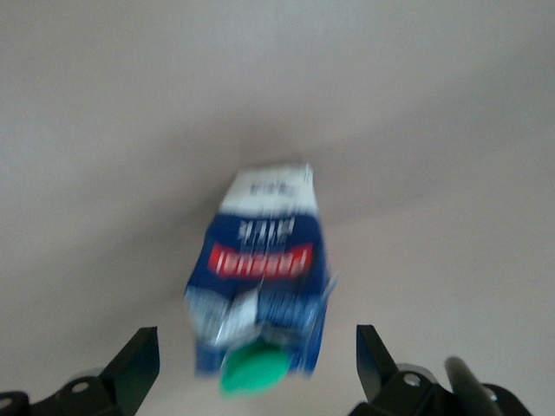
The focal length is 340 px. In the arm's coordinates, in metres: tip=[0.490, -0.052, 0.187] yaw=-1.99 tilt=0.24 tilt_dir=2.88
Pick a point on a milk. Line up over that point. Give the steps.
Milk: at (259, 295)
Spot straight below the gripper: (257, 331)
Gap right in the image ≈ 0.002 m
Gap up in the image ≈ 0.025 m
Image right, in the arm's axes = (cos(yaw), sin(yaw)) = (cos(-1.99), sin(-1.99)) = (-0.407, -0.913)
Image up, in the arm's axes = (-sin(yaw), cos(yaw)) = (0.913, -0.407)
Move = gap right * image right + gap up * image up = 0.002 * (-0.407, -0.913) + 0.025 * (0.913, -0.407) = (0.022, -0.012) m
New position = tip + move = (0.490, -0.052) + (0.022, -0.012) = (0.512, -0.064) m
Length of the move = sqrt(0.022^2 + (-0.012)^2) = 0.025 m
Lined up before moving (within 0.02 m)? 0.025 >= 0.02, so no
